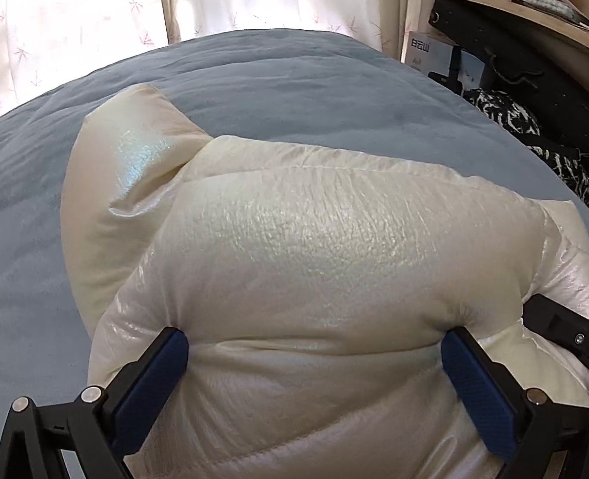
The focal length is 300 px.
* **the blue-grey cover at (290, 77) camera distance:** 48.1 cm
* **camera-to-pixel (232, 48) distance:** 66.2 cm
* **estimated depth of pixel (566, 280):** 10.2 cm
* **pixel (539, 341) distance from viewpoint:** 9.8 cm
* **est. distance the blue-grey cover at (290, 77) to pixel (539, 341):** 52.3 cm
